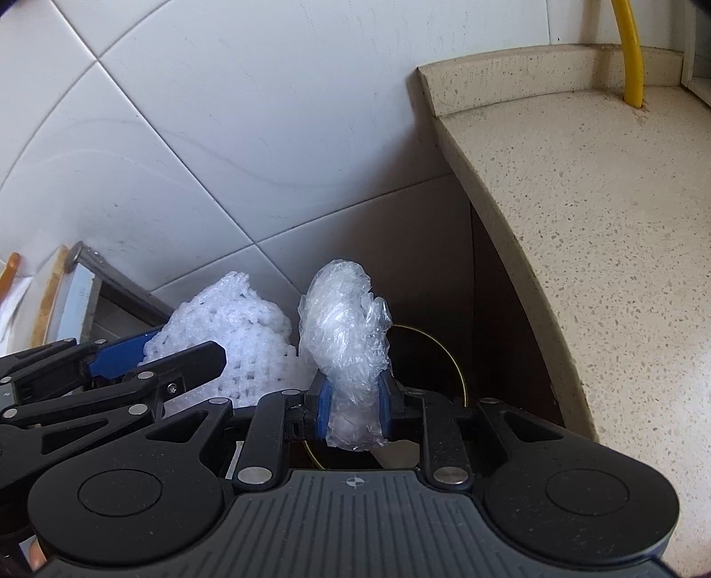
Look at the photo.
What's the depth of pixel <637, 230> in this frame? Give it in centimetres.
13 centimetres
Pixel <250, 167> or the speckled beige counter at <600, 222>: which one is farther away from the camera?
pixel <250, 167>
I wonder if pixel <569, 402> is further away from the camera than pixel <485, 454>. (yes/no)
yes
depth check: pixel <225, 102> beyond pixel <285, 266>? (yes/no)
no
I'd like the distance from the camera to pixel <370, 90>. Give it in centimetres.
22 centimetres
